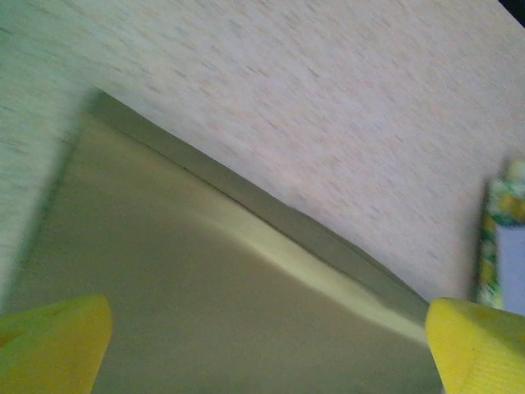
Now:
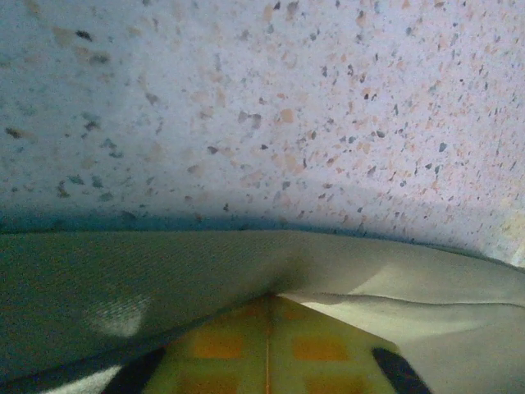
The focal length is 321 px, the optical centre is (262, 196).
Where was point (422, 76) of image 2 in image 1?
[359, 182]
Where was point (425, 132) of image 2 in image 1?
[365, 202]
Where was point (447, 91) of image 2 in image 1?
[372, 187]
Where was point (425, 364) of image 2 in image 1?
[390, 326]
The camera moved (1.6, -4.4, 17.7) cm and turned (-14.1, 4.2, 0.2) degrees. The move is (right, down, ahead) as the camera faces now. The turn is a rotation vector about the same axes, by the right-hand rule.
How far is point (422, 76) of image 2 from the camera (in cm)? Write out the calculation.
Match in image 1: (359, 182)
Lens distortion: small
Without the rotation = (359, 182) rotated by (14.1, -4.2, -0.2) degrees = (337, 101)
Parallax in x = 337 - 422 = -85 px
Pixels from centre = 337 - 262 = 75 px
Depth = (focal length * move right - pixels from centre * move ahead) / parallax = (321 * 1.6 - 75 * 17.7) / (-85) = (513.6 - 1327.5) / (-85) = -813.9 / (-85) = 9.6 cm
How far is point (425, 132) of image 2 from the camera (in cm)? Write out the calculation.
Match in image 1: (365, 202)
Lens distortion: small
Without the rotation = (365, 202) rotated by (14.1, -4.2, -0.2) degrees = (342, 122)
Parallax in x = 342 - 425 = -83 px
Pixels from centre = 342 - 262 = 80 px
Depth = (focal length * move right - pixels from centre * move ahead) / parallax = (321 * 1.6 - 80 * 17.7) / (-83) = (513.6 - 1416) / (-83) = -902.4 / (-83) = 10.9 cm
